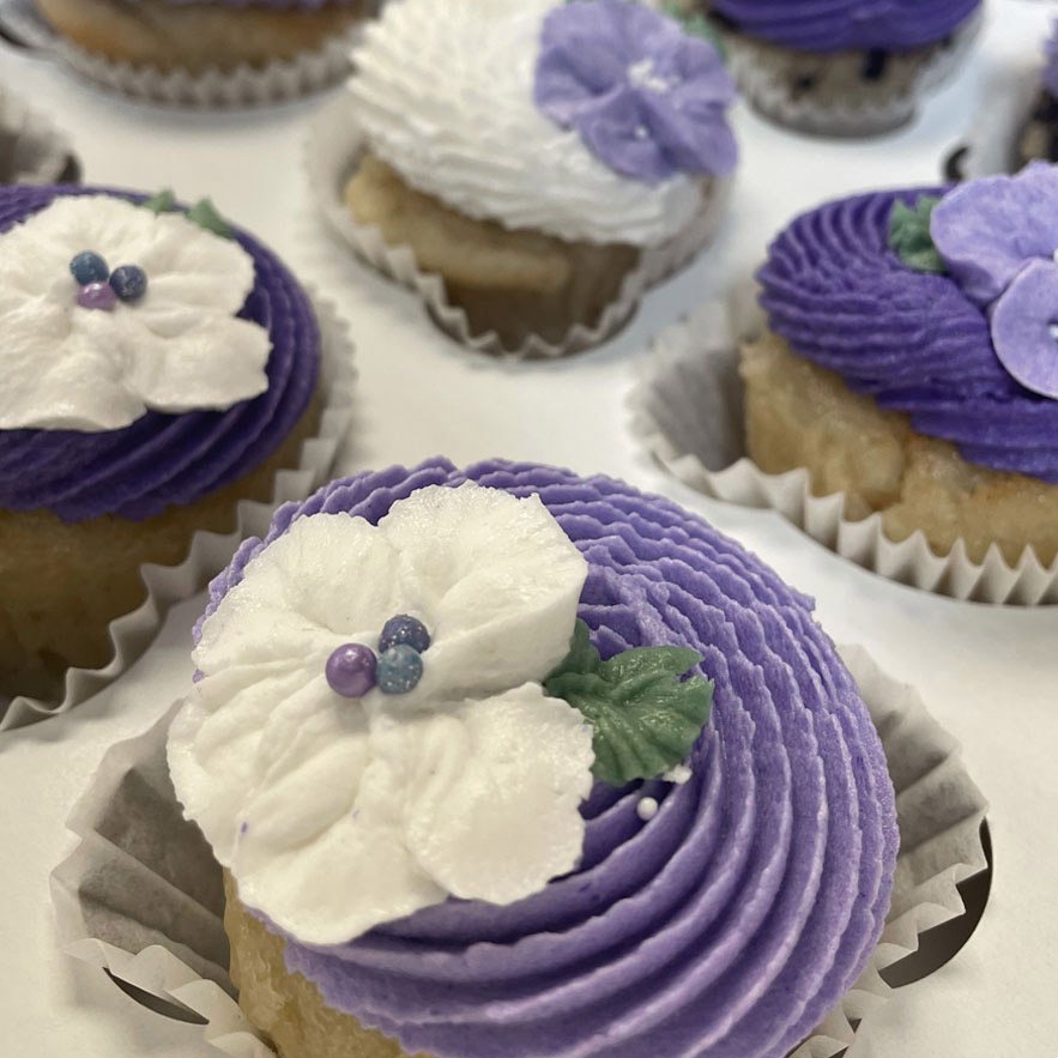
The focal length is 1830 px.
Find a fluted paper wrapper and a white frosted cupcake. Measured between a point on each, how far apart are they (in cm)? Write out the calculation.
Fluted paper wrapper: pixel (403, 265), depth ≈ 30.1 cm
White frosted cupcake: pixel (533, 152), depth ≈ 28.7 cm
Offset across the image ≈ 2.7 cm
Depth offset = 30.1 - 28.7 = 1.4 cm
Total distance = √(offset across the image² + depth offset²) = √(2.7² + 1.4²) = 3.0 cm
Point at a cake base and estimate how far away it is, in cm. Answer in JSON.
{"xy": [185, 25], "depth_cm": 32.8}
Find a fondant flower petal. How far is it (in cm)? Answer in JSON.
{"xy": [484, 587], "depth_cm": 19.1}
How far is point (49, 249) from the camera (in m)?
0.243
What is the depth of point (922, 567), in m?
0.260
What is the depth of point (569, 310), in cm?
30.9
